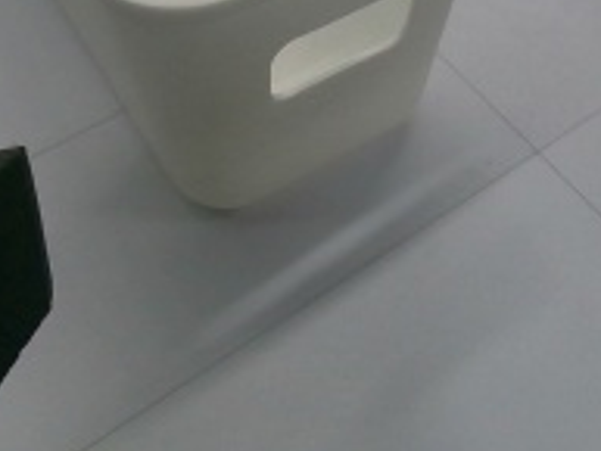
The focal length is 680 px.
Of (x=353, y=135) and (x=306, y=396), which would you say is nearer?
(x=306, y=396)

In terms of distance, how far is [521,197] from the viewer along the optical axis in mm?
211

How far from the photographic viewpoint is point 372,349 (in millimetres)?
188

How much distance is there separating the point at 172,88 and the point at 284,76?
0.091 meters

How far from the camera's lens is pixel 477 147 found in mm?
220

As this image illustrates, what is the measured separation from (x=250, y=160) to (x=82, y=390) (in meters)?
0.077

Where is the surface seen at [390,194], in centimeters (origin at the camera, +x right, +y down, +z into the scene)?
(2.9, -1.0, 21.1)

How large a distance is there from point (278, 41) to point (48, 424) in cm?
11.6

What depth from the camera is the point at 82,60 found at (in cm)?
23.8

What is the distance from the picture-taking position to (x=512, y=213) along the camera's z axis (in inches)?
8.18

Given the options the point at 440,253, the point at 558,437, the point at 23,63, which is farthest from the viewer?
the point at 23,63

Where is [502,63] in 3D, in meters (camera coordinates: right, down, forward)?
(0.072, -0.057, 0.236)

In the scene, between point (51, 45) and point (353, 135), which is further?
point (51, 45)

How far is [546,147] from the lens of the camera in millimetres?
219

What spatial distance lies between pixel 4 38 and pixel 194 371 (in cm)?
14.3

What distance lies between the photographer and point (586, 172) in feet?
0.704

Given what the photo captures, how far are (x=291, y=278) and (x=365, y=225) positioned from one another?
0.029 meters

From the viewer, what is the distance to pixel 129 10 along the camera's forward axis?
0.415 ft

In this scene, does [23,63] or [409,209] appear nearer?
[409,209]

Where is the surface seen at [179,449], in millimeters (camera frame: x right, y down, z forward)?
(-31, 58, 175)

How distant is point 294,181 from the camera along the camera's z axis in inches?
8.39

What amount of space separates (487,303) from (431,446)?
4.5 cm

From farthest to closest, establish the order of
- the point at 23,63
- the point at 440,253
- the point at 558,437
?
the point at 23,63
the point at 440,253
the point at 558,437
